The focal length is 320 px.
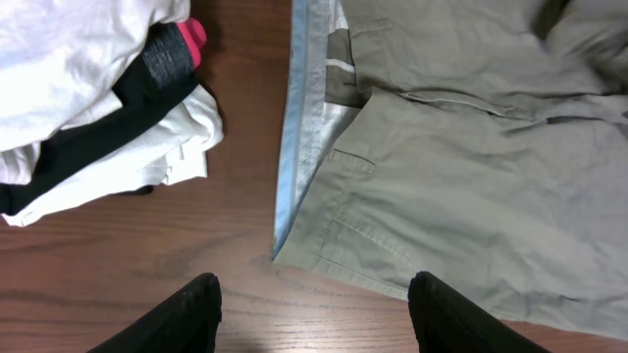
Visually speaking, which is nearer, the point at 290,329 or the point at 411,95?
the point at 290,329

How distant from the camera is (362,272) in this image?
345 mm

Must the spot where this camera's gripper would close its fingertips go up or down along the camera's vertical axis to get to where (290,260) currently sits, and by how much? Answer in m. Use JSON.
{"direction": "down", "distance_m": 0.056}

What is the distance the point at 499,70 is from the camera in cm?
37.2

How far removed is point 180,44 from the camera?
0.883 ft

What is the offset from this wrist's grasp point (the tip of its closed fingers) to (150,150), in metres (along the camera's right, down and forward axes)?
(-0.146, -0.057, 0.185)

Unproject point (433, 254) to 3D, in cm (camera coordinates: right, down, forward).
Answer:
(12.8, 8.6, 35.1)

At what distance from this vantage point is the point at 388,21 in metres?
0.363

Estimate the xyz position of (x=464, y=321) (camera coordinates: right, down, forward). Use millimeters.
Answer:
(30, 30, 64)

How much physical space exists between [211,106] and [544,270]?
1.337 feet

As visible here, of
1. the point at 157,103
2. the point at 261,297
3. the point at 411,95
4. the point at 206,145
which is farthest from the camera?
the point at 411,95

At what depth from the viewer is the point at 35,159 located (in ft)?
0.736

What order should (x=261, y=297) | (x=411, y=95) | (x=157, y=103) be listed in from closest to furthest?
(x=157, y=103) → (x=261, y=297) → (x=411, y=95)

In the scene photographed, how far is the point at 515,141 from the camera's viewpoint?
36.8 cm

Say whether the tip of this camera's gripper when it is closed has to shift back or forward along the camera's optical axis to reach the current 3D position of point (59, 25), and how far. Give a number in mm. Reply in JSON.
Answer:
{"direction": "forward", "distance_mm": 113}

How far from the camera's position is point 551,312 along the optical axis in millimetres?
354

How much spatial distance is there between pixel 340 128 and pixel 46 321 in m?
0.355

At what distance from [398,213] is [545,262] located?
0.180 metres

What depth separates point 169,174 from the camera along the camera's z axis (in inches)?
12.45

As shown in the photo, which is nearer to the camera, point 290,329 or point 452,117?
point 290,329

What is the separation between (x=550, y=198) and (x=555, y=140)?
0.226 feet

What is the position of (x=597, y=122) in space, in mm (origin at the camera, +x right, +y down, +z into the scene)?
(336, -65, 378)

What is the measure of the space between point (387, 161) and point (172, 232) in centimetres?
24.1

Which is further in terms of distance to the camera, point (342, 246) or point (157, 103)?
point (342, 246)

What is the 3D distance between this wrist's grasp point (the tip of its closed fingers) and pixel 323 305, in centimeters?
26.5

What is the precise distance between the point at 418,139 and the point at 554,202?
0.585 feet

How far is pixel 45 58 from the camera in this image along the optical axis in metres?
0.199
